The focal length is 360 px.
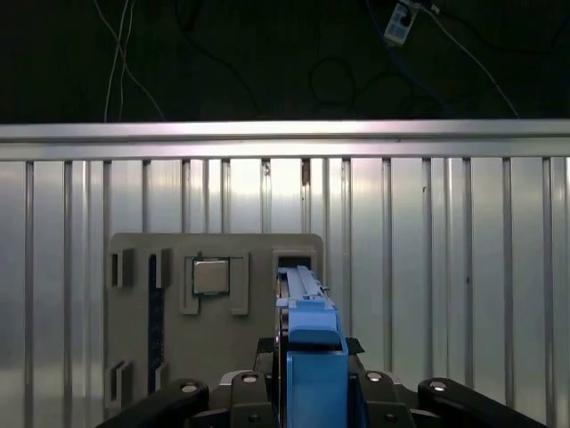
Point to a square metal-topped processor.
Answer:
(211, 275)

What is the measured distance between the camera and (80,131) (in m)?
0.354

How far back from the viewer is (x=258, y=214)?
352 millimetres

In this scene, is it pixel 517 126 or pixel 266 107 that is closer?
pixel 517 126

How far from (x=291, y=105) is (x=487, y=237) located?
0.951 metres

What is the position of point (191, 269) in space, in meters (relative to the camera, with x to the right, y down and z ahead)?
(-0.087, 0.049, 0.335)

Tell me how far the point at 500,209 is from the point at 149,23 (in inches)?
50.34

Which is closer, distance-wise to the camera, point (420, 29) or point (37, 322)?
point (37, 322)

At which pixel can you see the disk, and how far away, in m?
(311, 342), 0.126 m

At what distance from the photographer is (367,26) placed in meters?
1.189

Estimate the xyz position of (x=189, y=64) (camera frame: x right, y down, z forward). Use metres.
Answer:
(-0.320, -0.524, 1.202)

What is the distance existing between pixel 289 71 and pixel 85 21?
738 mm

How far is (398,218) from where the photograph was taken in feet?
1.154

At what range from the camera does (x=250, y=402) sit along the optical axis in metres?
0.097

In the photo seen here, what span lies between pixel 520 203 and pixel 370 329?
196 mm

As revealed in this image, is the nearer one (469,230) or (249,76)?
(469,230)

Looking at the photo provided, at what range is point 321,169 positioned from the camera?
0.353 m

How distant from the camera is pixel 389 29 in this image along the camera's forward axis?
3.879 ft

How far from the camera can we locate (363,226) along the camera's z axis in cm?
35.2
